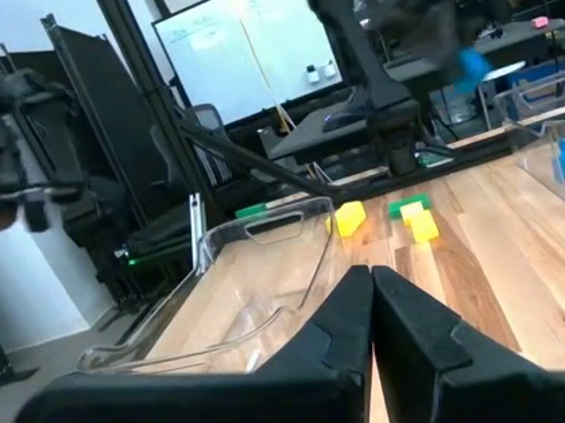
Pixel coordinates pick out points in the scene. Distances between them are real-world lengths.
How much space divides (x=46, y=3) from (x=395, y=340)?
313.4 centimetres

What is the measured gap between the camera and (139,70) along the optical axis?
2.379 ft

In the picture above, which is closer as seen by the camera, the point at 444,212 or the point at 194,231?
the point at 444,212

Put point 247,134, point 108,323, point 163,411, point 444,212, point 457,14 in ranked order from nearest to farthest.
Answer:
point 163,411, point 457,14, point 444,212, point 108,323, point 247,134

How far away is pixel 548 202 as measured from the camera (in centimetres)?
49.2

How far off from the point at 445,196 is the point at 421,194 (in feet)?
0.121

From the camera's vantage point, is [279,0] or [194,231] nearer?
[194,231]

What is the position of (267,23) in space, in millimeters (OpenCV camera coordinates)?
(-88, -1195, 2805)

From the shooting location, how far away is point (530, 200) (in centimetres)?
51.8

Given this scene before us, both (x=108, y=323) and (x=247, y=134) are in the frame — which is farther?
(x=247, y=134)

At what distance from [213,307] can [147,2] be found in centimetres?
285.6

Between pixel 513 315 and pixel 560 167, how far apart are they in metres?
0.217

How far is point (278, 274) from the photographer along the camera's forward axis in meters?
0.617

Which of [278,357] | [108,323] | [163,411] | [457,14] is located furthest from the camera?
[108,323]

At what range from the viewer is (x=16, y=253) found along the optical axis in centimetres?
238.4

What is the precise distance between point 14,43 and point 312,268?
2573 millimetres

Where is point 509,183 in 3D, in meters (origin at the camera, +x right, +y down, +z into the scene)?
(0.320, -0.039, 0.586)

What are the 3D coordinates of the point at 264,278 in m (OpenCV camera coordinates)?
(-0.023, 0.094, 0.627)

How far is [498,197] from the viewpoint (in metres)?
0.564

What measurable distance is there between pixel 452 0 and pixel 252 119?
2613 millimetres

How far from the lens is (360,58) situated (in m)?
0.710

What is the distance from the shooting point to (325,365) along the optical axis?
0.198 ft

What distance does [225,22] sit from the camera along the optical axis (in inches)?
111.30
